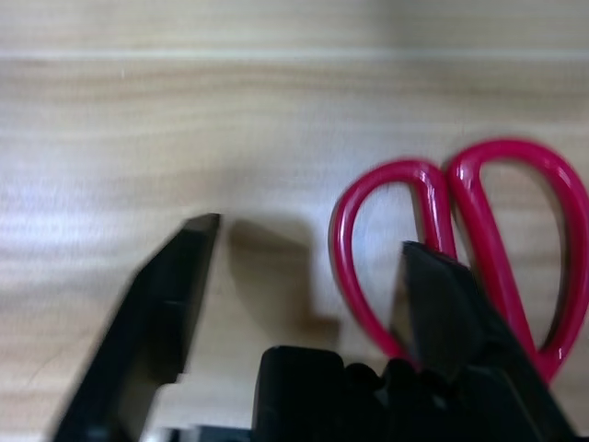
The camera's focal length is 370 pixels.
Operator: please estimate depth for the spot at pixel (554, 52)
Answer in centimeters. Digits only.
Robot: 12.2
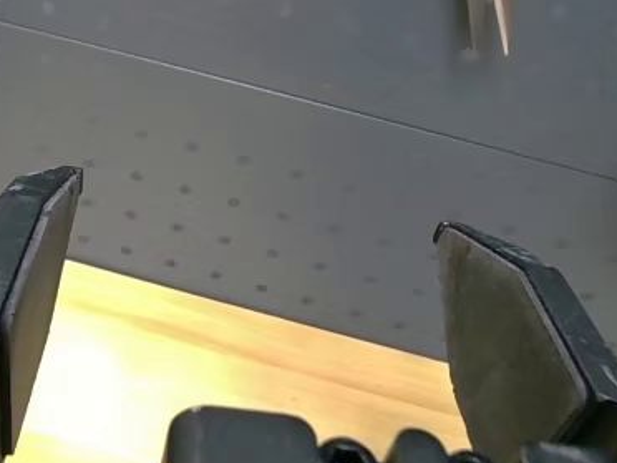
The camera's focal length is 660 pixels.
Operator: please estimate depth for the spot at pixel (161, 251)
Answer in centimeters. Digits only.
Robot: 31.7
